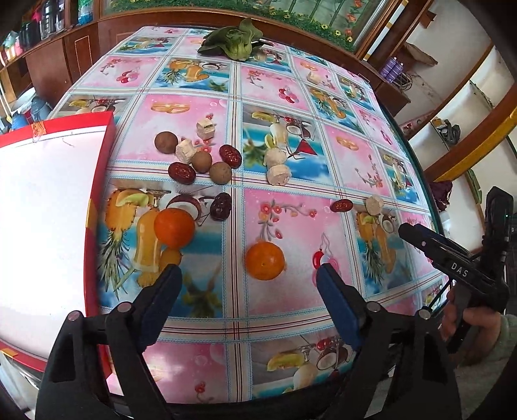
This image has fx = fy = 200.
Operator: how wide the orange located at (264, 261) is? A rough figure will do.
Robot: 3 cm
